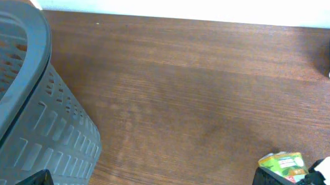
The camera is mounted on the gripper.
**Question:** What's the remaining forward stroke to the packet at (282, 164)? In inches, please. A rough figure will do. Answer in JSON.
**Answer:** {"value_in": 7}

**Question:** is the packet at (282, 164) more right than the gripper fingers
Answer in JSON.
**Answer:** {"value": true}

